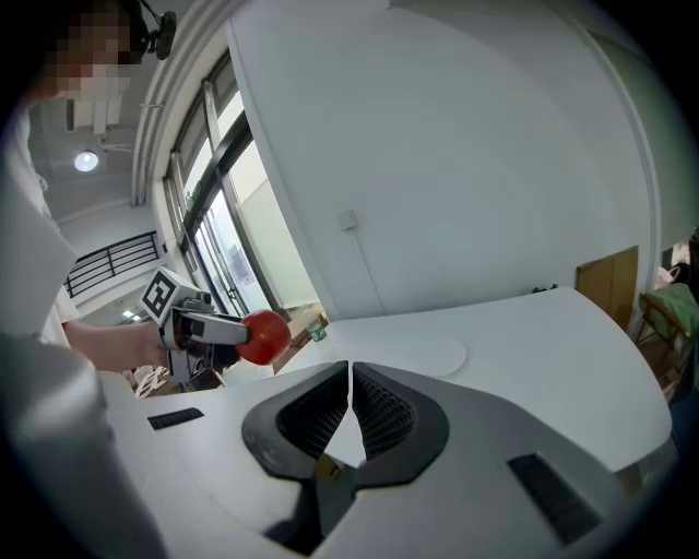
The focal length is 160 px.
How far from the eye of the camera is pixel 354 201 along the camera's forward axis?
70.3cm

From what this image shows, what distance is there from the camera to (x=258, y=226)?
52.86 inches

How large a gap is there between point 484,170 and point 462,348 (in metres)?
0.652

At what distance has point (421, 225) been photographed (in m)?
0.636

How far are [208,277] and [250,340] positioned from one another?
2881mm

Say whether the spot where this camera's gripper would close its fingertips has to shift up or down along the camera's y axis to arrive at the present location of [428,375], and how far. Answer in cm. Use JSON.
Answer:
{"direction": "down", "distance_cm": 18.9}

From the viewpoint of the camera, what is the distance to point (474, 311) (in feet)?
1.652

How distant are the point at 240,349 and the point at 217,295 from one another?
2728 mm

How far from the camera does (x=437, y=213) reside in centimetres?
59.5

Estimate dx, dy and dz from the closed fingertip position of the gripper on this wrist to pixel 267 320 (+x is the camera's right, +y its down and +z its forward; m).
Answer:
(-0.103, -0.002, 0.094)

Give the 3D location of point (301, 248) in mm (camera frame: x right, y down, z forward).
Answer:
(-273, -185, 891)

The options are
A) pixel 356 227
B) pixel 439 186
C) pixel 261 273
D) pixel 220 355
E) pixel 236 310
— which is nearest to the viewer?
pixel 220 355

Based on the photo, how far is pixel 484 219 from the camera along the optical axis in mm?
528

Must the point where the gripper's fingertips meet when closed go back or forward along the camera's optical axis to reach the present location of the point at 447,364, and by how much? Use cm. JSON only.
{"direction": "forward", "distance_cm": 26.6}

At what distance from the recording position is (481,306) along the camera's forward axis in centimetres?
51.2

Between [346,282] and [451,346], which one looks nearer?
[451,346]

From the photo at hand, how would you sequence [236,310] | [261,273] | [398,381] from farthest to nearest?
[236,310]
[261,273]
[398,381]

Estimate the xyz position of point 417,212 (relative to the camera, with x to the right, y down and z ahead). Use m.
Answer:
(0.274, -0.284, 0.623)

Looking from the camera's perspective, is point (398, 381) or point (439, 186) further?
point (439, 186)

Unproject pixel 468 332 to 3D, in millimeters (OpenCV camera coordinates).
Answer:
(361, 157, 436)

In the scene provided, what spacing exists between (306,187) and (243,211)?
1034 mm

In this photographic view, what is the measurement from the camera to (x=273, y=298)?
1.545m

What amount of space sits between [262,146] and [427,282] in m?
1.180

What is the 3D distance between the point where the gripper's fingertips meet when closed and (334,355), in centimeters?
57.8

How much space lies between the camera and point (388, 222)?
0.683 meters

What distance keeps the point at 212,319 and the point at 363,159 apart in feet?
2.520

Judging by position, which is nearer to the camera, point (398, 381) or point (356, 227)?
point (398, 381)
